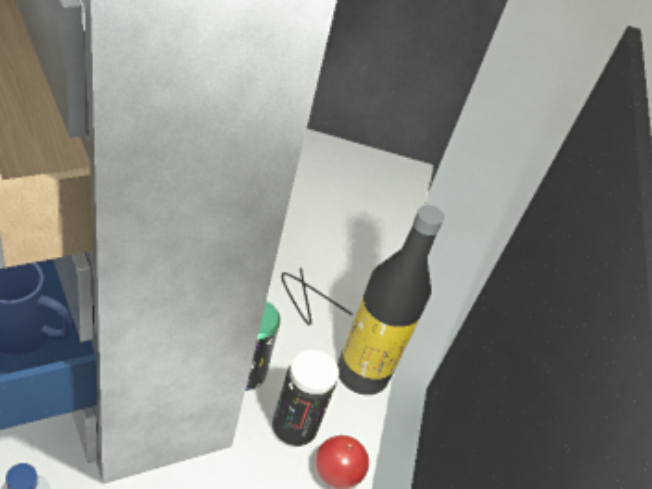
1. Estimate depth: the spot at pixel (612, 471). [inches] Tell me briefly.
From the lens, the spot at pixel (612, 471) is about 30.5 inches away.
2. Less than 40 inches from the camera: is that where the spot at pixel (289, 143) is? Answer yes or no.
yes
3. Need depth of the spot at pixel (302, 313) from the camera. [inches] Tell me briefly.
The depth of the spot at pixel (302, 313) is 44.7 inches.
